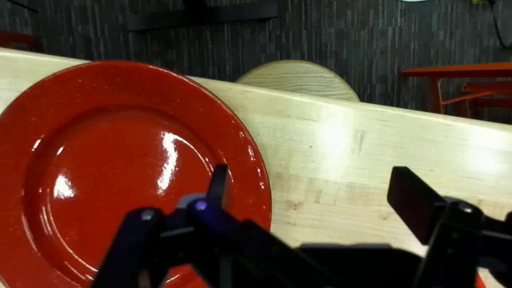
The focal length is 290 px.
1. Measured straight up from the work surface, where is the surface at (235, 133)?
22 mm
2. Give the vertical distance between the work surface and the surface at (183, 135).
0 mm
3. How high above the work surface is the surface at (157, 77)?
20 mm
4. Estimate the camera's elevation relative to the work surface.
279 mm
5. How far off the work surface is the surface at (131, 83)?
18 mm
